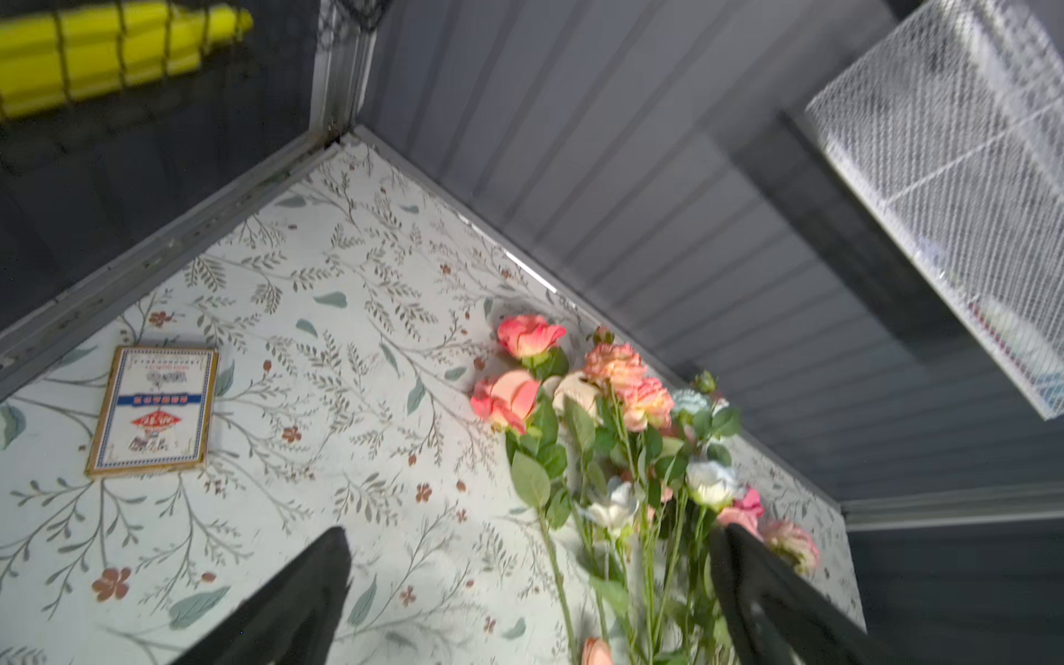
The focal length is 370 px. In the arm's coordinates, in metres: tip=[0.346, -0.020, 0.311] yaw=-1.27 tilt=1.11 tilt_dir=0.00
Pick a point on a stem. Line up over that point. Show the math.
Stem: at (559, 580)
Where the gripper would land: (343, 577)
Gap right in the picture ≈ 0.215 m
Gap up in the picture ≈ -0.004 m
Picture right, in the arm's axes = (cos(yaw), sin(yaw)) = (cos(-1.27), sin(-1.27)) = (0.296, -0.955)
Picture up, in the arm's axes = (-sin(yaw), cos(yaw)) = (0.955, 0.296)
Move = gap right * picture right + gap up * picture up = 0.215 * (0.296, -0.955) + (-0.004) * (0.955, 0.296) = (0.060, -0.207) m
Goal = tip + move = (0.346, -0.020) + (0.060, -0.207) = (0.406, -0.227) m
Distance to move = sqrt(0.060^2 + (-0.207)^2) = 0.216 m
Lined up already (within 0.02 m)? 0.216 >= 0.02, so no
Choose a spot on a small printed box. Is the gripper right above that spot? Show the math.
Small printed box: at (153, 425)
Where the gripper would land: (343, 577)
Gap right in the picture ≈ -0.152 m
Gap up in the picture ≈ 0.087 m
Picture right, in the arm's axes = (cos(yaw), sin(yaw)) = (cos(-1.27), sin(-1.27)) = (0.296, -0.955)
Picture up, in the arm's axes = (-sin(yaw), cos(yaw)) = (0.955, 0.296)
Move = gap right * picture right + gap up * picture up = -0.152 * (0.296, -0.955) + 0.087 * (0.955, 0.296) = (0.038, 0.171) m
Goal = tip + move = (0.346, -0.020) + (0.038, 0.171) = (0.384, 0.151) m
Distance to move = sqrt(0.038^2 + 0.171^2) = 0.175 m
Lined up (within 0.02 m)? 0.175 >= 0.02, so no
